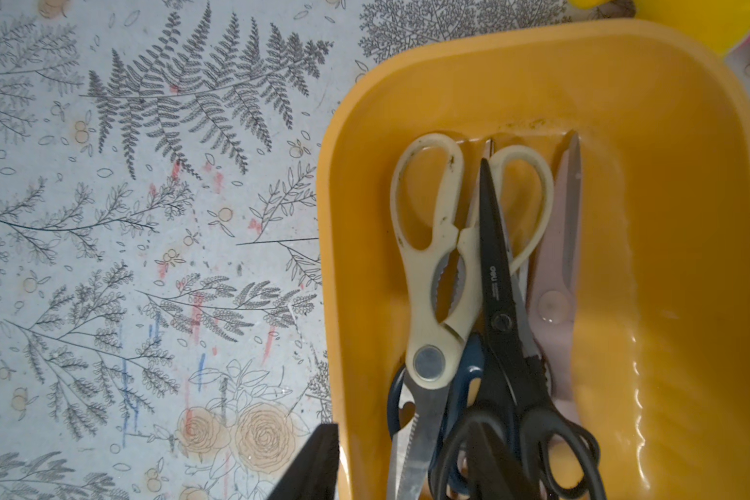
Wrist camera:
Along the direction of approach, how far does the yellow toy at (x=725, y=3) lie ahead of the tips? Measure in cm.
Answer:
9.0 centimetres along the approach axis.
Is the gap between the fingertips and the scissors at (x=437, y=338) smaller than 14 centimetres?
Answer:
Yes.
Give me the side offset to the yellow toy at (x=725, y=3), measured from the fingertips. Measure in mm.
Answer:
From here, 122 millimetres to the right.
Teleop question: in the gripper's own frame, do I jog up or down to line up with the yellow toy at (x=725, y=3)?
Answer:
It's up.
